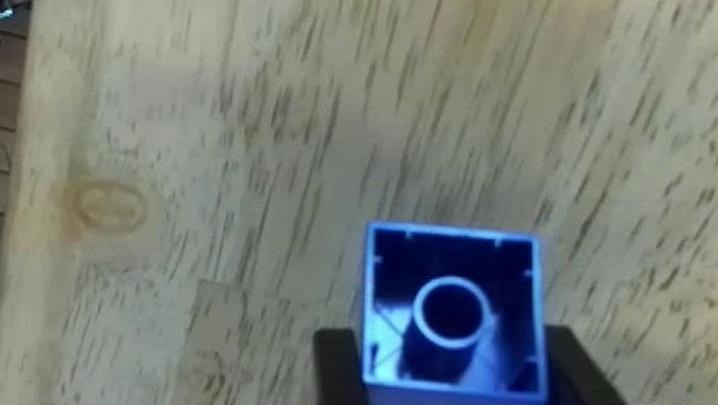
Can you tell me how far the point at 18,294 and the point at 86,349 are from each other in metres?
0.02

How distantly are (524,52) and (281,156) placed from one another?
0.05m

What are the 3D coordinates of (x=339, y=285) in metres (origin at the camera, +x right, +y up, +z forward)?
(-0.005, -0.018, 0.197)

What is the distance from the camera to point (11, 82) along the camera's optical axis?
3.668ft

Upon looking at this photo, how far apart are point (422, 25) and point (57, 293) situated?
0.317 feet

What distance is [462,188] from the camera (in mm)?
191

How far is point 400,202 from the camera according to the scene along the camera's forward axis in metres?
0.19

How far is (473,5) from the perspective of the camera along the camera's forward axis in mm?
178

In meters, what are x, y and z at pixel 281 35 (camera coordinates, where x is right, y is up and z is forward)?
(-0.015, 0.032, 0.178)

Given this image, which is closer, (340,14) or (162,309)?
(340,14)

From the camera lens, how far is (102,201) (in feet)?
0.62

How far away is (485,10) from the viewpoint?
0.586 feet

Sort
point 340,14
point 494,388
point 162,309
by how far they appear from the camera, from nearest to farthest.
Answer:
1. point 494,388
2. point 340,14
3. point 162,309

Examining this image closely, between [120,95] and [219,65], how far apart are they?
0.02 m

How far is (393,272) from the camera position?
0.17 metres

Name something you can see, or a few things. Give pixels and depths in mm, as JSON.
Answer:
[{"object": "blue block", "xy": [456, 333], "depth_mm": 164}, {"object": "tabletop", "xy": [250, 111], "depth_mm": 184}]

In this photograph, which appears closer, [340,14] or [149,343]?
[340,14]

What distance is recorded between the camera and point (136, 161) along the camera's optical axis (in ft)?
0.61
